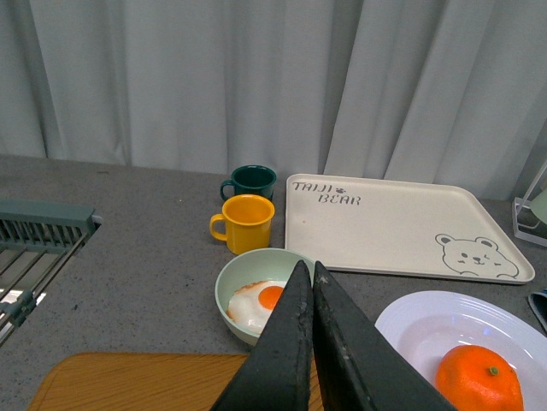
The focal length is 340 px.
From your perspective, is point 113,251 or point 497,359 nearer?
point 497,359

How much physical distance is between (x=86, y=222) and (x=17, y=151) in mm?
333

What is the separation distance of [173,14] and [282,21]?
181 mm

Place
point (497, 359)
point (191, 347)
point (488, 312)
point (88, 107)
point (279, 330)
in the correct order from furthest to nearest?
point (88, 107) > point (488, 312) > point (191, 347) > point (497, 359) > point (279, 330)

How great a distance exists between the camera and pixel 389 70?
587mm

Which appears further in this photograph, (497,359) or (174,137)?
(174,137)

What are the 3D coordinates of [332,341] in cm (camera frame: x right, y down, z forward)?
(1.3, 2.8, 7.2)

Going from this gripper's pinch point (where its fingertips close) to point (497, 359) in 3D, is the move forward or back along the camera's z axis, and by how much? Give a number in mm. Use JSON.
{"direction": "forward", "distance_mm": 221}

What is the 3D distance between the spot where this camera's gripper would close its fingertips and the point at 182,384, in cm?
29.2

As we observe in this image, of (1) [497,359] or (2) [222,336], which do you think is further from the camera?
(2) [222,336]

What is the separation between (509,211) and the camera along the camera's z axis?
2.211ft

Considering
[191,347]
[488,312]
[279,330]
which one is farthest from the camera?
[488,312]

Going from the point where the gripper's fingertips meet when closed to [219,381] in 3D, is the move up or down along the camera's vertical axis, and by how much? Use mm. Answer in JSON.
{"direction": "down", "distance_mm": 151}

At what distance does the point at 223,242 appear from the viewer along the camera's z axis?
53.6 cm

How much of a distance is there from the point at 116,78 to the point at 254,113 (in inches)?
10.57

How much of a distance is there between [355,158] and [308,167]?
0.097m

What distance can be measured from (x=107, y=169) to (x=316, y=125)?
44.8 cm

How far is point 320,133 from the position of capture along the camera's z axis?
0.654 metres

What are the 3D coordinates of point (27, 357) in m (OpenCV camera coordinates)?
(-0.260, 0.155, 0.358)

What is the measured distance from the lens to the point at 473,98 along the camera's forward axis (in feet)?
1.972

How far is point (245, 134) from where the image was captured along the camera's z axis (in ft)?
2.230

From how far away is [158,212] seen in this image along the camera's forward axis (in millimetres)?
596

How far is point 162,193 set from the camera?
0.648 meters

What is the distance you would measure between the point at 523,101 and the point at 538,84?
31mm

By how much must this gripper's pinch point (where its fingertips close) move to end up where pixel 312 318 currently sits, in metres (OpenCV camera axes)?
(-0.001, 0.007, -0.022)

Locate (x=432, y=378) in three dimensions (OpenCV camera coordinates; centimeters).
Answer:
(17.1, 17.9, 36.2)

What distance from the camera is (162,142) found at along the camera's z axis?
69.3 cm
